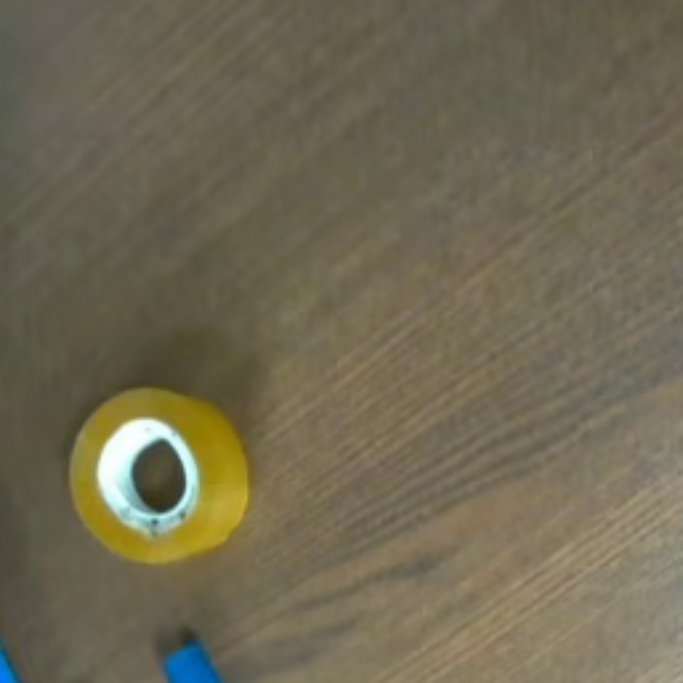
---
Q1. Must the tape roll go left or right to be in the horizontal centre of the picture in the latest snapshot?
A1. right

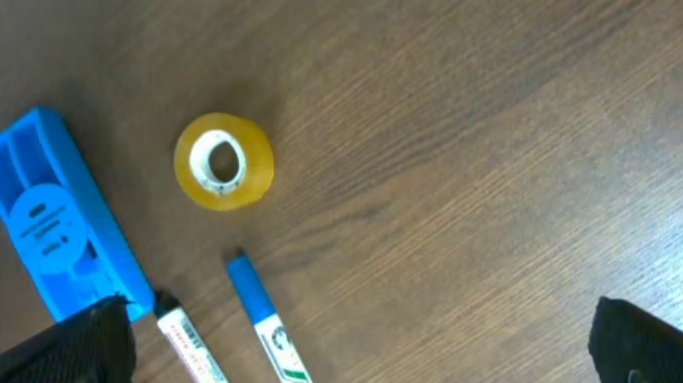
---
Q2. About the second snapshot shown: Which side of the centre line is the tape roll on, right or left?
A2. left

